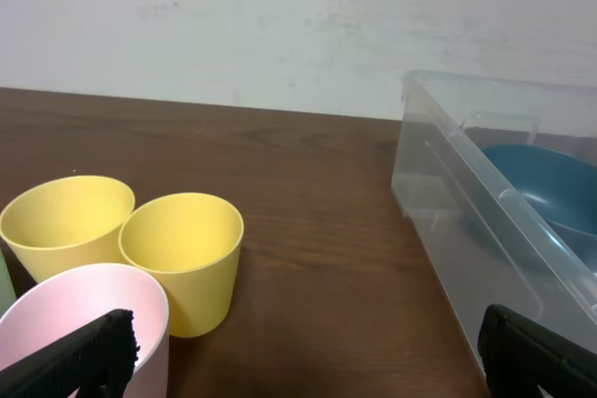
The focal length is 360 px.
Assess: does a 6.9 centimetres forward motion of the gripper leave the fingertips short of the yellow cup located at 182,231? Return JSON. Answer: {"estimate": true}
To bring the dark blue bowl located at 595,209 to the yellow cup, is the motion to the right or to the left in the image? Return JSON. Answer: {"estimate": "left"}
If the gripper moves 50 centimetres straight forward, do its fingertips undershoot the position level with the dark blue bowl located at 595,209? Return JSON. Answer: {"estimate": false}
